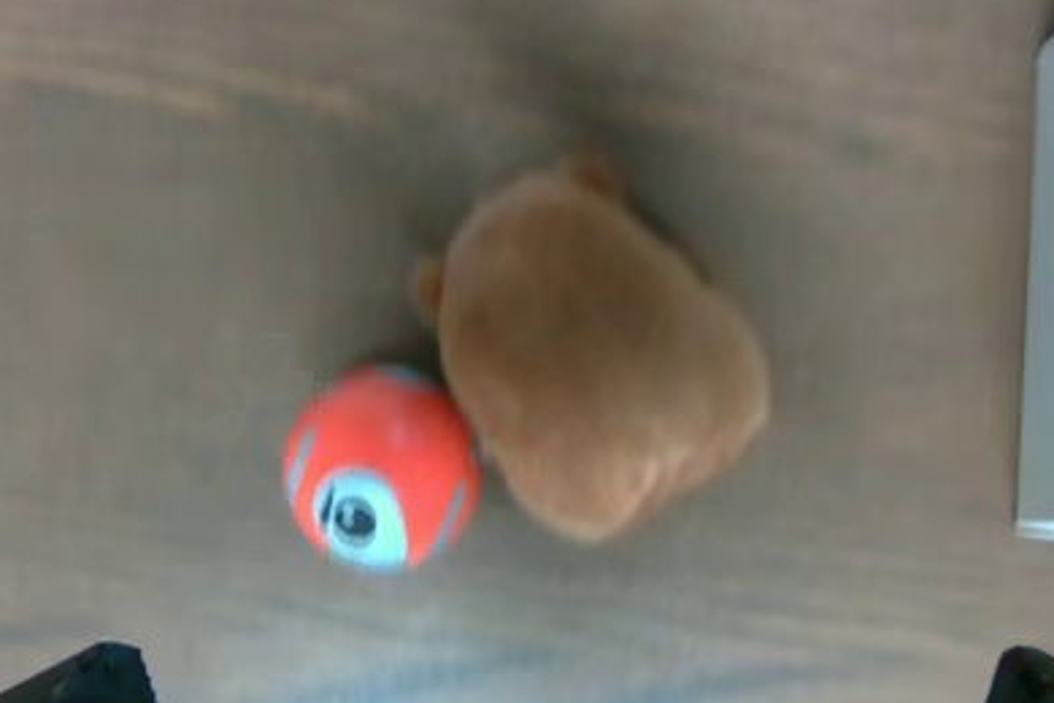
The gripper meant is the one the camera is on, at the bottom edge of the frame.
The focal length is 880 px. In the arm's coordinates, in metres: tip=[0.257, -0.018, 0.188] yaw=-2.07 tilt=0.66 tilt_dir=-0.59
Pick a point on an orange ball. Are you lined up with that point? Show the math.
Orange ball: at (382, 477)
Going straight down, the gripper lands at: (509, 601)
Offset right in the image ~ -0.037 m
Offset up in the image ~ 0.036 m
Image right, in the arm's axes = (cos(yaw), sin(yaw)) = (cos(-2.07), sin(-2.07)) = (-0.479, -0.878)
Image up, in the arm's axes = (-sin(yaw), cos(yaw)) = (0.878, -0.479)
Move = offset right * image right + offset up * image up = -0.037 * (-0.479, -0.878) + 0.036 * (0.878, -0.479) = (0.049, 0.015) m
Goal = tip + move = (0.257, -0.018) + (0.049, 0.015) = (0.306, -0.003) m
Length of the move = sqrt(0.049**2 + 0.015**2) = 0.051 m
Lined up (within 0.02 m)? 0.051 >= 0.02, so no
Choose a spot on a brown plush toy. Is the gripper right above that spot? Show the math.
Brown plush toy: at (598, 350)
Going straight down, the gripper lands at: (509, 601)
Offset right in the image ~ 0.020 m
Offset up in the image ~ 0.066 m
Image right, in the arm's axes = (cos(yaw), sin(yaw)) = (cos(-2.07), sin(-2.07)) = (-0.479, -0.878)
Image up, in the arm's axes = (-sin(yaw), cos(yaw)) = (0.878, -0.479)
Move = offset right * image right + offset up * image up = 0.020 * (-0.479, -0.878) + 0.066 * (0.878, -0.479) = (0.048, -0.049) m
Goal = tip + move = (0.257, -0.018) + (0.048, -0.049) = (0.305, -0.067) m
Length of the move = sqrt(0.048**2 + (-0.049)**2) = 0.069 m
Lined up (within 0.02 m)? 0.069 >= 0.02, so no
